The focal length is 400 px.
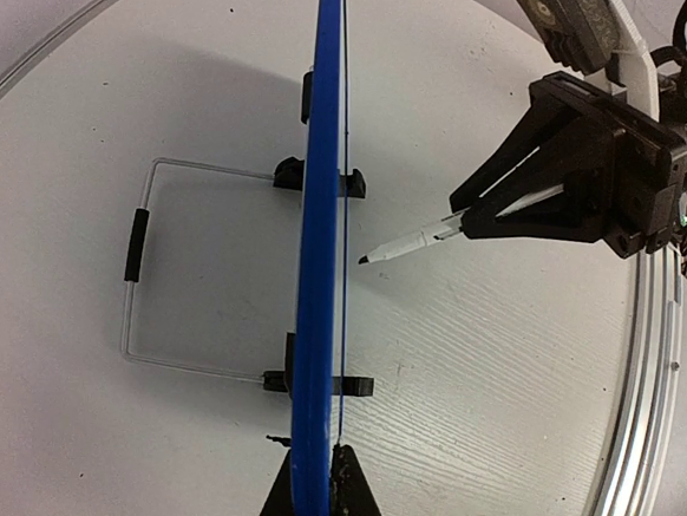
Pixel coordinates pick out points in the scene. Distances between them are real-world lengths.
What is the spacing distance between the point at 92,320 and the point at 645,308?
54.3 cm

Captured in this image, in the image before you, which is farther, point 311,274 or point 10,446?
point 10,446

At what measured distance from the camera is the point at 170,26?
0.362 m

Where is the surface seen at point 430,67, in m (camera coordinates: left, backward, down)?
(-0.102, -0.425, -0.220)

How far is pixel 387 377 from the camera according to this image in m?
0.286

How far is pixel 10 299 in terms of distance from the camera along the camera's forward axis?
232 millimetres

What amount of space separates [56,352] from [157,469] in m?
0.110

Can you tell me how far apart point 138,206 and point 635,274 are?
0.529 m

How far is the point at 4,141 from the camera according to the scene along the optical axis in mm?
271

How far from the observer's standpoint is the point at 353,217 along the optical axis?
0.327 m

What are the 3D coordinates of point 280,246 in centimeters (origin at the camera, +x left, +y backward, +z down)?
(4.8, -30.3, -0.9)

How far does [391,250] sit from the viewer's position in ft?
0.643

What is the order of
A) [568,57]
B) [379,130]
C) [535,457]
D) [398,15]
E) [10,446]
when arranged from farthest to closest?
[398,15] > [379,130] > [535,457] > [10,446] > [568,57]

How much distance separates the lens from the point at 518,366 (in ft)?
1.035

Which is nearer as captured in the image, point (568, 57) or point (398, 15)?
point (568, 57)

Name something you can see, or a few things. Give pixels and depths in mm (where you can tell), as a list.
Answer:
- whiteboard (316, 275): 62 mm
- marker (411, 240): 193 mm
- wire stand (133, 247)

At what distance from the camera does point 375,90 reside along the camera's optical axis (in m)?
0.388

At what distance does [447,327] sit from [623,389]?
22.8 centimetres
